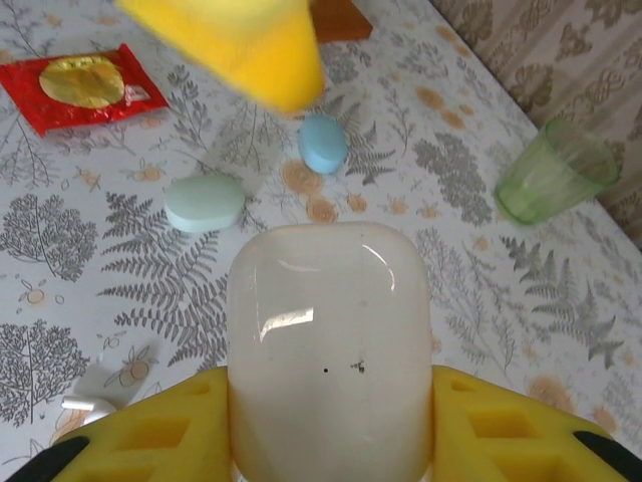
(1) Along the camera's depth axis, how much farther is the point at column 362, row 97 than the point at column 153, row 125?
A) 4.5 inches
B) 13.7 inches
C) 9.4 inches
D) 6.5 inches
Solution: A) 4.5 inches
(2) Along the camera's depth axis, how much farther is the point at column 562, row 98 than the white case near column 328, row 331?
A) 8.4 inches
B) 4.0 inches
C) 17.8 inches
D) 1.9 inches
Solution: C) 17.8 inches
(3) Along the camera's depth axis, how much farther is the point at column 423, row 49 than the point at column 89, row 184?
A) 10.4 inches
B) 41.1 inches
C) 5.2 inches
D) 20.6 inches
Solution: A) 10.4 inches
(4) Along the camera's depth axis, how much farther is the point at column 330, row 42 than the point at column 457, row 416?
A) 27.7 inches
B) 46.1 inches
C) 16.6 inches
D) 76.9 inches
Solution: C) 16.6 inches
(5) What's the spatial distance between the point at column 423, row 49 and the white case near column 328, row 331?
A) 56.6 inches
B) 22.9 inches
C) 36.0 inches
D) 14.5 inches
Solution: B) 22.9 inches
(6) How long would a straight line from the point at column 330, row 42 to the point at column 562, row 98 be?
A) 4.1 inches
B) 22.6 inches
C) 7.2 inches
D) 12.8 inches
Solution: D) 12.8 inches
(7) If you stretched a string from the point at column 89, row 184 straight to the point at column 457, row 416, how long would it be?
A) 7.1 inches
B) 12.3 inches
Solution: B) 12.3 inches
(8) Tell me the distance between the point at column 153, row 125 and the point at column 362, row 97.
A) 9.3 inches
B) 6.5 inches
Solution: A) 9.3 inches
